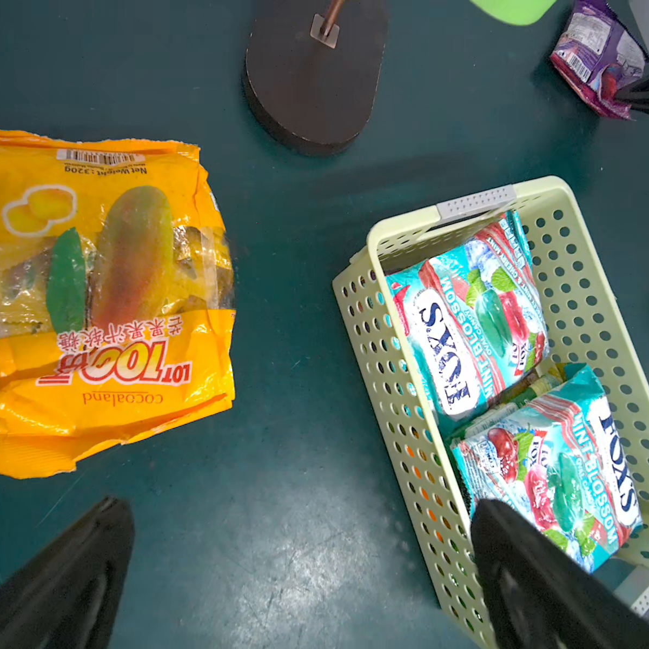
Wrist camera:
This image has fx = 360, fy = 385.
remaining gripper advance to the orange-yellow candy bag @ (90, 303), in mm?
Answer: 123mm
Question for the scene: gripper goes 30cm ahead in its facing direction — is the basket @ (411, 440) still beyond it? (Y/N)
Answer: N
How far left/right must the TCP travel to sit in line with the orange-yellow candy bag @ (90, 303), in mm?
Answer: left 119mm
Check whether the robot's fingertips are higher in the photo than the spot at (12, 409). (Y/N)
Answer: N
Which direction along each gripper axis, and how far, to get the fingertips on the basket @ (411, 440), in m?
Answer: right 0.076m, down 0.100m, forward 0.127m
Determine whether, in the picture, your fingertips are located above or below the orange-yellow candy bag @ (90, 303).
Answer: below
